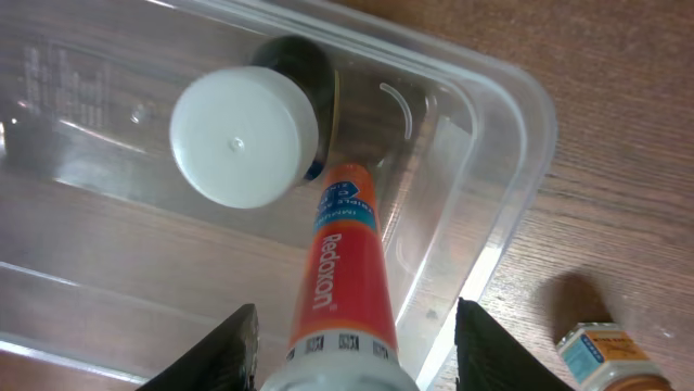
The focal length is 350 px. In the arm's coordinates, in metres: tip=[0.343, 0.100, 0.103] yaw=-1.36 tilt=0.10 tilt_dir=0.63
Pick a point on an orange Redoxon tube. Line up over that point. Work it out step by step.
Orange Redoxon tube: at (345, 261)
Going straight down, the gripper lands at: (353, 192)
Offset right in the picture ≈ 0.000 m
Offset up in the picture ≈ 0.014 m, after correcting for the viewing angle (in raw pixels, the point is below the landing spot)
Picture right, in the arm's axes = (cos(yaw), sin(yaw)) = (cos(-1.36), sin(-1.36)) = (0.209, -0.978)
Picture up, in the arm's axes = (-sin(yaw), cos(yaw)) = (0.978, 0.209)
Move = offset right × picture right + offset up × picture up = 0.000 × (0.209, -0.978) + 0.014 × (0.978, 0.209) = (0.014, 0.003) m
Goal = tip + move = (0.343, 0.100) + (0.014, 0.003) = (0.357, 0.103) m
Length of the move = √(0.014² + 0.003²) = 0.014 m
Lined up to begin with (within 0.02 m)? 0.014 < 0.02, so yes
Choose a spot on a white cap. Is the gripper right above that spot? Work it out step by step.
White cap: at (244, 136)
Going straight down, the gripper lands at: (353, 192)
Offset right in the picture ≈ -0.020 m
Offset up in the picture ≈ 0.052 m
Picture right, in the arm's axes = (cos(yaw), sin(yaw)) = (cos(-1.36), sin(-1.36)) = (0.209, -0.978)
Picture up, in the arm's axes = (-sin(yaw), cos(yaw)) = (0.978, 0.209)
Move = offset right × picture right + offset up × picture up = -0.020 × (0.209, -0.978) + 0.052 × (0.978, 0.209) = (0.047, 0.030) m
Goal = tip + move = (0.343, 0.100) + (0.047, 0.030) = (0.390, 0.130) m
Length of the move = √(0.047² + 0.030²) = 0.056 m
Lined up (within 0.02 m)? 0.056 ≥ 0.02, so no
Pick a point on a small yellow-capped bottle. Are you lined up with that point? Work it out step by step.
Small yellow-capped bottle: at (607, 353)
Going straight down, the gripper lands at: (353, 192)
Offset right in the picture ≈ 0.146 m
Offset up in the picture ≈ -0.084 m
Picture right, in the arm's axes = (cos(yaw), sin(yaw)) = (cos(-1.36), sin(-1.36)) = (0.209, -0.978)
Picture up, in the arm's axes = (-sin(yaw), cos(yaw)) = (0.978, 0.209)
Move = offset right × picture right + offset up × picture up = 0.146 × (0.209, -0.978) + (-0.084) × (0.978, 0.209) = (-0.052, -0.160) m
Goal = tip + move = (0.343, 0.100) + (-0.052, -0.160) = (0.291, -0.060) m
Length of the move = √((-0.052)² + (-0.160)²) = 0.168 m
Lined up (within 0.02 m)? 0.168 ≥ 0.02, so no
